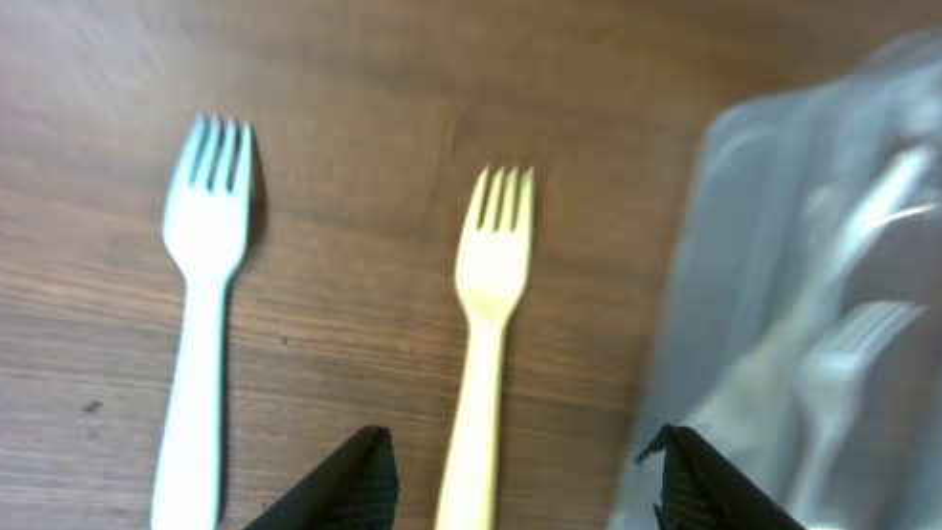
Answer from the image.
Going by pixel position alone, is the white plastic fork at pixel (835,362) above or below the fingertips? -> Above
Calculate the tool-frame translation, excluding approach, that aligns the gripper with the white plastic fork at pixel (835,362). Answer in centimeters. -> Right: 12.9 centimeters, then down: 9.2 centimeters
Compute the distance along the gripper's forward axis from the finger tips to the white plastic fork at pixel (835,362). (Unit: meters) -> 0.143 meters
